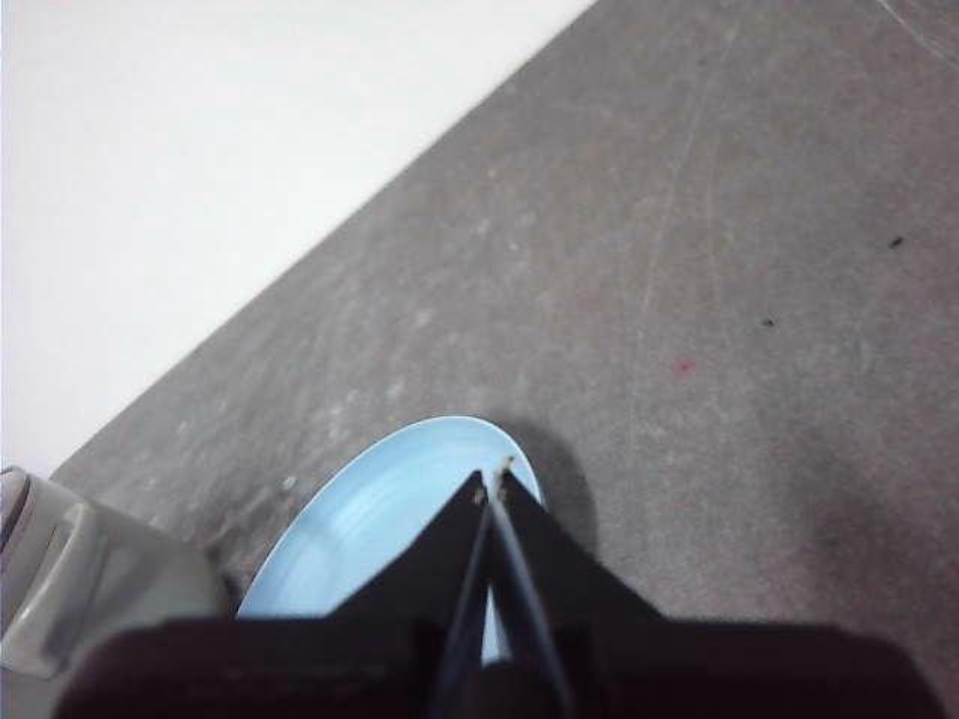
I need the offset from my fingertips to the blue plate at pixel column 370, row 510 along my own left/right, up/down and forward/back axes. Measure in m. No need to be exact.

0.06 m to the left / 0.14 m down / 0.19 m forward.

